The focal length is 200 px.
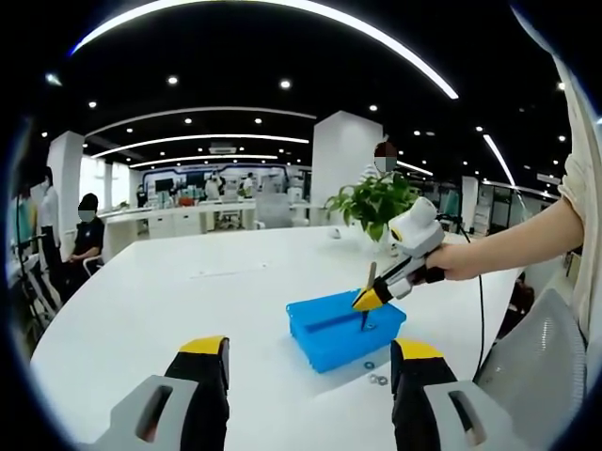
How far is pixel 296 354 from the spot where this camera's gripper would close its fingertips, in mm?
189

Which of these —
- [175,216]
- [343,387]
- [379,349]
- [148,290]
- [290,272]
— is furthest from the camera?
[175,216]

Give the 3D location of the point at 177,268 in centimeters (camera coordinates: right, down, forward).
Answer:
(-44.0, 7.7, 53.5)

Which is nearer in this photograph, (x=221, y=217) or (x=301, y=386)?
(x=301, y=386)

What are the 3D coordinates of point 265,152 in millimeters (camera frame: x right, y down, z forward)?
(-1255, -2454, 4794)

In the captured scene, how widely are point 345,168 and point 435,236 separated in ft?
9.97

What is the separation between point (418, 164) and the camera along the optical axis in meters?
4.54

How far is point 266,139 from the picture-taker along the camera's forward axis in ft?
15.18

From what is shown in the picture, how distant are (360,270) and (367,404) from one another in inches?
18.08

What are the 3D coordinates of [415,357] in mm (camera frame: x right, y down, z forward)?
(53, 58, 81)

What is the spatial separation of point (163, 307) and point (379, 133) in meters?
3.85

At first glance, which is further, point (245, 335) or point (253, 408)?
point (245, 335)

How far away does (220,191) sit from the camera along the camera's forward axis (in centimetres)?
466.9

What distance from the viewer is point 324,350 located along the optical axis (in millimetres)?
220

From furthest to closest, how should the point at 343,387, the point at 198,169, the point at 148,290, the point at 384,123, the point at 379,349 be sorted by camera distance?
the point at 198,169 → the point at 384,123 → the point at 148,290 → the point at 379,349 → the point at 343,387

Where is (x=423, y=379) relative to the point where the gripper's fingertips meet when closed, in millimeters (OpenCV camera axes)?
(44, -1, -55)

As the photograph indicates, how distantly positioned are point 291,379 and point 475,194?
6551 mm

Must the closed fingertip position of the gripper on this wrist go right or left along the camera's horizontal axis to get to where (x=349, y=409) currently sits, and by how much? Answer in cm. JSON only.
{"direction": "right", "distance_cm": 4.0}

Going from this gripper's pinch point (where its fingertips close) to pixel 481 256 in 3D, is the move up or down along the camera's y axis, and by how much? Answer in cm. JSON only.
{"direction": "up", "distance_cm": 4.1}

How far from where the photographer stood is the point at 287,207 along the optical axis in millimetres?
2397

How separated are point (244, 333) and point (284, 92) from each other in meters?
3.50

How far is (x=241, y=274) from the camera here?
53.7cm

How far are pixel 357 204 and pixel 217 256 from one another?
56.5cm

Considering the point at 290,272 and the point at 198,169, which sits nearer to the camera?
the point at 290,272

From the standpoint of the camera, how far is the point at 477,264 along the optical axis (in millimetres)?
217

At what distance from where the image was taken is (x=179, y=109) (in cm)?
236.8

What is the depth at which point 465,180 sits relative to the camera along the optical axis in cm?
449.4
